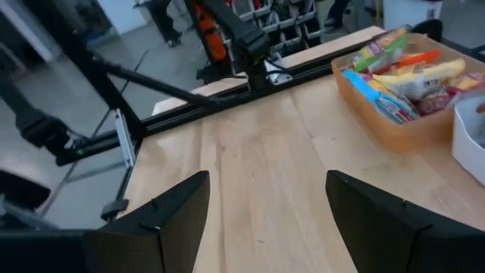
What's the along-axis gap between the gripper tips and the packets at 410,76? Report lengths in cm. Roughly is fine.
Approx. 30 cm.
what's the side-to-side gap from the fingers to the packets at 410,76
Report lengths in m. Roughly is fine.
0.26 m to the right.
